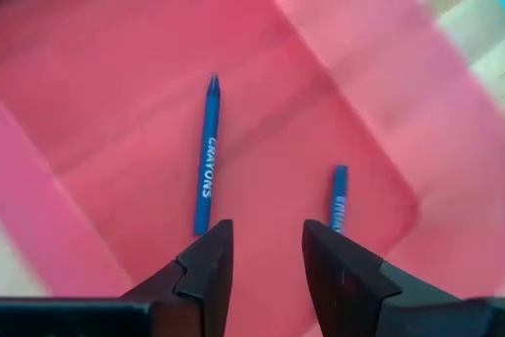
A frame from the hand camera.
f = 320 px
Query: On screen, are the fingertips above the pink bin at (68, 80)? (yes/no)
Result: No.
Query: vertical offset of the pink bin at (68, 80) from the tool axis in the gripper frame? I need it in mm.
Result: 48 up
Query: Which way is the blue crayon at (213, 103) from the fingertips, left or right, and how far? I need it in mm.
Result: 28 to the left
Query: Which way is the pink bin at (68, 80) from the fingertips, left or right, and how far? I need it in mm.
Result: 105 to the left
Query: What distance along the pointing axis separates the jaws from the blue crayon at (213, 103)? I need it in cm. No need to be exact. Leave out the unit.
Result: 8
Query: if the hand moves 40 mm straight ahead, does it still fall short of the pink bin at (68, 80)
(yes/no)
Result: Yes.
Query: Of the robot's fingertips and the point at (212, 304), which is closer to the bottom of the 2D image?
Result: The point at (212, 304).
